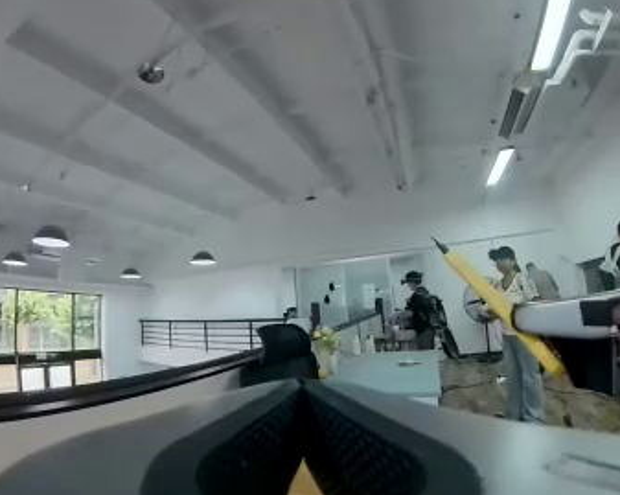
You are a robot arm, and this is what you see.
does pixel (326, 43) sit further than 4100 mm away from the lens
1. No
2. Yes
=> 1. No
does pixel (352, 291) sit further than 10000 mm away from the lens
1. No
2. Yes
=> 1. No
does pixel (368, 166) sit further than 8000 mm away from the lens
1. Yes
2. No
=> 2. No
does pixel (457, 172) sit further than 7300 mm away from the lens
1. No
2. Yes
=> 1. No
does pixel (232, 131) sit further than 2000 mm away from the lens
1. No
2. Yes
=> 2. Yes
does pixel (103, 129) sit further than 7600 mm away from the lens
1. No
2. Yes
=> 1. No
